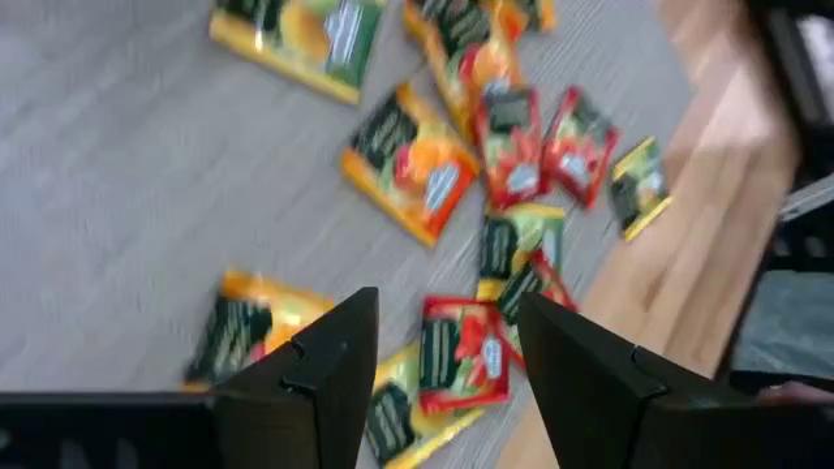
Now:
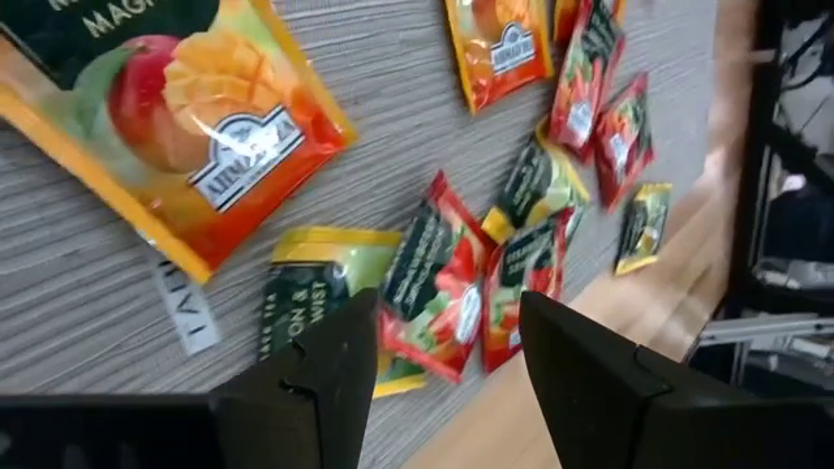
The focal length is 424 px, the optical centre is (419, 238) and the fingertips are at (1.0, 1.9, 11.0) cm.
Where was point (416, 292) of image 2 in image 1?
[445, 371]
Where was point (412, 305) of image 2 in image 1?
[446, 379]
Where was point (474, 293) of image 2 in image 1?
[491, 342]
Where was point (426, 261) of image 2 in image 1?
[443, 349]
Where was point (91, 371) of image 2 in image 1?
out of view
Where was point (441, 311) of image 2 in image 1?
[469, 369]
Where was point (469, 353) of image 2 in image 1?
[508, 378]
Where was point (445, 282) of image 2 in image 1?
[463, 352]
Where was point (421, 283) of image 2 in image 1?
[446, 364]
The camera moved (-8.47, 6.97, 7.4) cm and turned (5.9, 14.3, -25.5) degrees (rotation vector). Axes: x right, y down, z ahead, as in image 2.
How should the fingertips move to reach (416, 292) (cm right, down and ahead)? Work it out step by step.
In image 1: (445, 371)
Lens distortion: small
Without the rotation = (445, 371) rotated by (-5.9, -14.3, 25.5) degrees = (265, 399)
Shift in x = 265 - 416 = -151 px
Pixels from centre = 265 - 419 = -154 px
Depth = (focal length · move right - pixels from centre · move ahead) / shift = (424 · (-8.47) - (-154) · 7.4) / (-151) = (-3591.28 - (-1139.6)) / (-151) = -2451.68 / (-151) = 16.2 cm
Right of the camera = (x - centre x) · depth / focal length = (416 - 419) · 16.2 / 424 = -0.1 cm
Down from the camera = (y - centre y) · depth / focal length = (292 - 238) · 16.2 / 424 = 2.1 cm
Offset = (right, down, depth) - fingertips = (-0.1, 2.1, 16.2) - (1.0, 1.9, 11.0) = (-1.1, 0.2, 5.2) cm
Between the fingers? no
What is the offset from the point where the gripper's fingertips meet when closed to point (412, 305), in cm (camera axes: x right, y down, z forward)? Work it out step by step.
In image 1: (446, 379)
Lens distortion: small
Without the rotation = (446, 379) rotated by (-5.9, -14.3, 25.5) degrees = (262, 407)
Shift in x = 262 - 412 = -150 px
Pixels from centre = 262 - 419 = -157 px
Depth = (focal length · move right - pixels from centre · move ahead) / shift = (424 · (-8.47) - (-157) · 7.4) / (-150) = (-3591.28 - (-1161.8)) / (-150) = -2429.48 / (-150) = 16.2 cm
Right of the camera = (x - centre x) · depth / focal length = (412 - 419) · 16.2 / 424 = -0.3 cm
Down from the camera = (y - centre y) · depth / focal length = (305 - 238) · 16.2 / 424 = 2.6 cm
Offset = (right, down, depth) - fingertips = (-0.3, 2.6, 16.2) - (1.0, 1.9, 11.0) = (-1.3, 0.7, 5.2) cm
Between the fingers? no
